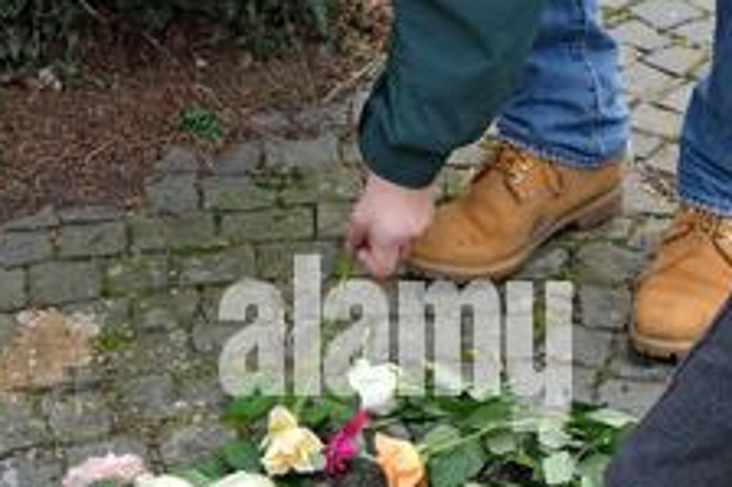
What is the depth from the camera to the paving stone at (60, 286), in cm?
372.1
